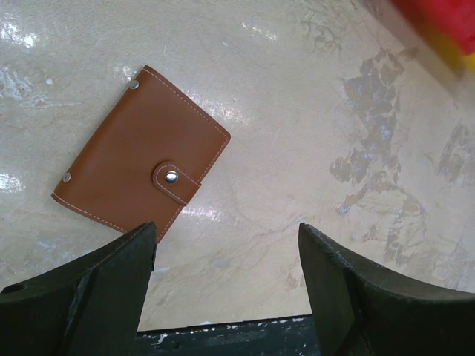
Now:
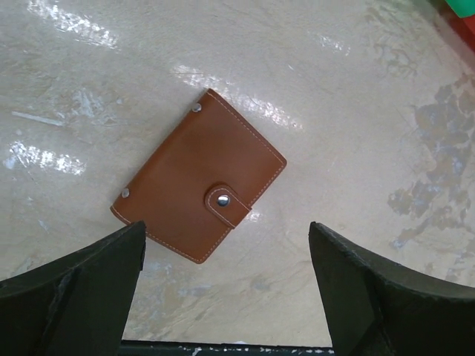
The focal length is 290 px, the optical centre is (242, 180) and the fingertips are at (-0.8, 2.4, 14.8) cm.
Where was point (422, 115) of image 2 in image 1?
[351, 87]
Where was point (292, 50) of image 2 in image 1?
[225, 27]
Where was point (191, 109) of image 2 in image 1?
[129, 87]
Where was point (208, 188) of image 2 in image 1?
[155, 165]
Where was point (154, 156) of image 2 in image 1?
[94, 137]
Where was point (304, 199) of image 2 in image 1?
[252, 173]
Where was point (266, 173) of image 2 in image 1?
[212, 148]
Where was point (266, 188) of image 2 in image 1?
[213, 162]
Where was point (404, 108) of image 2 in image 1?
[335, 81]
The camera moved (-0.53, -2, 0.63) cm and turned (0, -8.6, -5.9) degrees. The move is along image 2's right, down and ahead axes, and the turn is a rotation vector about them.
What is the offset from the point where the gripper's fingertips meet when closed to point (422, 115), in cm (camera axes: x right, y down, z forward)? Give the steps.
Match in image 1: (351, 87)
Lens distortion: small
Corrected for the turn = (351, 87) rotated by (0, 8.6, 5.9) degrees = (414, 95)
Parallax in y = 95 - 115 = -20 px
Pixels from centre = 95 - 180 = -85 px
Depth = (focal length * move down - pixels from centre * move ahead) / parallax = (290 * (-2) - (-85) * 0.63) / (-20) = (-580 - (-53.55)) / (-20) = -526.45 / (-20) = 26.3 cm
Right of the camera ~ 16.6 cm
Down from the camera ~ -6.0 cm
From the fingertips = (right, down, depth) - fingertips = (16.6, -6.0, 26.3) - (-0.8, 2.4, 14.8) = (17.4, -8.4, 11.5) cm
Between the fingers? no
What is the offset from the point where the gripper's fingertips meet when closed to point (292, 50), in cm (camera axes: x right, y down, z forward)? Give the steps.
Match in image 1: (225, 27)
Lens distortion: small
Corrected for the turn = (225, 27) rotated by (0, 8.6, 5.9) degrees = (285, 27)
Parallax in y = 27 - 50 = -23 px
Pixels from centre = 27 - 180 = -153 px
Depth = (focal length * move down - pixels from centre * move ahead) / parallax = (290 * (-2) - (-153) * 0.63) / (-23) = (-580 - (-96.39)) / (-23) = -483.61 / (-23) = 21.0 cm
Right of the camera = (x - centre x) * depth / focal length = (292 - 242) * 21.0 / 290 = 3.6 cm
Down from the camera = (y - centre y) * depth / focal length = (50 - 180) * 21.0 / 290 = -9.4 cm
From the fingertips = (right, down, depth) - fingertips = (3.6, -9.4, 21.0) - (-0.8, 2.4, 14.8) = (4.4, -11.8, 6.2) cm
Between the fingers? no
